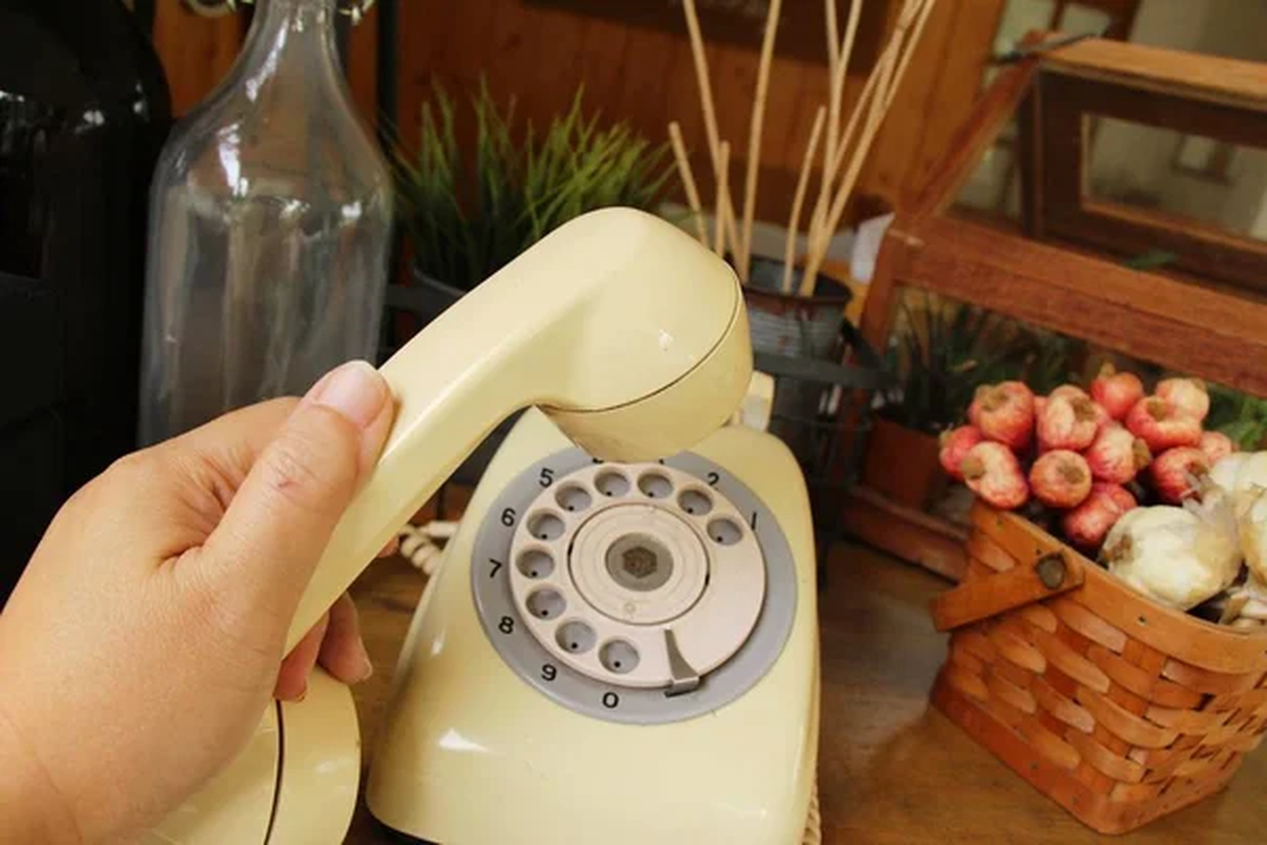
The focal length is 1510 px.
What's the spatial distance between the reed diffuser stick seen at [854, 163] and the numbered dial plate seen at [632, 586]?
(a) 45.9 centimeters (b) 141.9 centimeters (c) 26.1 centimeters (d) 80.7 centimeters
(c) 26.1 centimeters
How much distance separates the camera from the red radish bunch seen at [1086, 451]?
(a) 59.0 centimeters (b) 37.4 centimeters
(a) 59.0 centimeters
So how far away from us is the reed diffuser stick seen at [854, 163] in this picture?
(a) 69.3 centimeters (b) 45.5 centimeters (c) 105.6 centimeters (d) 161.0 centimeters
(a) 69.3 centimeters
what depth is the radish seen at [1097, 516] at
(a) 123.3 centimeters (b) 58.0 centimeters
(b) 58.0 centimeters
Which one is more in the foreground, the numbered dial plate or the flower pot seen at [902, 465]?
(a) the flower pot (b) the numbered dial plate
(b) the numbered dial plate
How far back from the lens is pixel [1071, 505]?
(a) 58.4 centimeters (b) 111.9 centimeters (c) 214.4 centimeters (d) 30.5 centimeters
(a) 58.4 centimeters
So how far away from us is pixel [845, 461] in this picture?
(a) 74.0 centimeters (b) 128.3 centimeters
(a) 74.0 centimeters
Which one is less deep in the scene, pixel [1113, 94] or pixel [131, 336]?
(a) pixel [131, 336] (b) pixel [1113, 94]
(a) pixel [131, 336]
